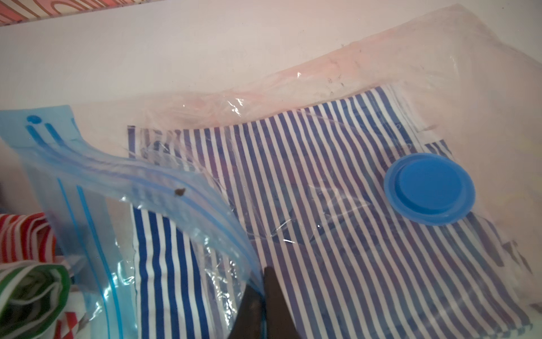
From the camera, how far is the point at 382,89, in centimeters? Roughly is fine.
22 cm

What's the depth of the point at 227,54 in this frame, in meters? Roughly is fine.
0.25 m

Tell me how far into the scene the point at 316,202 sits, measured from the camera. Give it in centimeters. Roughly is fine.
18 cm

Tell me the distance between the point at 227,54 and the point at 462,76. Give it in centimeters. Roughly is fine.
29 cm

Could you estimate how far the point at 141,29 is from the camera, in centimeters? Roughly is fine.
27 cm

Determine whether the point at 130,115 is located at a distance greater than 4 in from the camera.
yes

